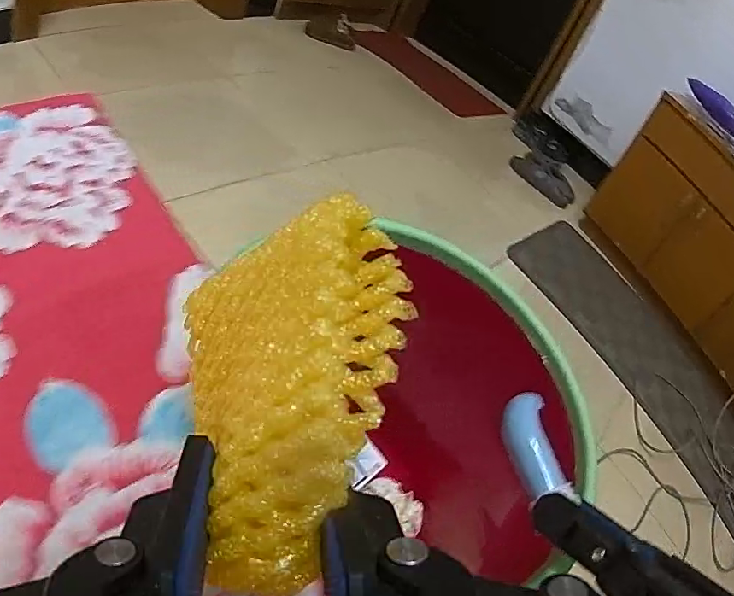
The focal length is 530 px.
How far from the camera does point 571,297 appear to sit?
4.734 ft

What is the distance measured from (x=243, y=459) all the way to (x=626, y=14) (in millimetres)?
2368

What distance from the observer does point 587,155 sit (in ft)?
7.073

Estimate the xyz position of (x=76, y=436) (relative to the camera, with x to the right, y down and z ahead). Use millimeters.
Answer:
(-105, 51, 166)

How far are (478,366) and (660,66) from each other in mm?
2073

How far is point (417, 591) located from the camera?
0.069 meters

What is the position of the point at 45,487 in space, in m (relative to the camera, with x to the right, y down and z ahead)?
(-0.109, 0.066, 0.149)

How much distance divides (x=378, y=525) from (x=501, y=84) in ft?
8.745

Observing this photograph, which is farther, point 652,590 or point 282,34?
point 282,34

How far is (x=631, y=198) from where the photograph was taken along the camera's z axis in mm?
1589

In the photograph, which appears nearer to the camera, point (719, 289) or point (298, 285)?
point (298, 285)

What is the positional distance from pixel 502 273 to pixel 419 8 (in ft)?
6.075

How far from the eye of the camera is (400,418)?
0.447 m

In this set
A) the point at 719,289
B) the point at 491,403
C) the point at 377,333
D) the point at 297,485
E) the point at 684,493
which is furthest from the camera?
the point at 719,289

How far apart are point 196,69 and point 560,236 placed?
4.257ft

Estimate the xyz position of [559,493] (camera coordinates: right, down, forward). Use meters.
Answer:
(0.082, 0.078, 0.197)

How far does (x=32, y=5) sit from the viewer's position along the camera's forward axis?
1260mm

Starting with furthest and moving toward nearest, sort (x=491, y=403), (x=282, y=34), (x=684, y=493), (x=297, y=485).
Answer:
(x=282, y=34), (x=684, y=493), (x=491, y=403), (x=297, y=485)

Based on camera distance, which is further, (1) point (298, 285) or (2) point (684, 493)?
(2) point (684, 493)

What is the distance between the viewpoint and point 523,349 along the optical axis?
13.36 inches

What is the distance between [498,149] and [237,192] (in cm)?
117.7

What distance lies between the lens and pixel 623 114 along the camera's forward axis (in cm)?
197.2

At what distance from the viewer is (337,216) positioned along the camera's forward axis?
12.7cm
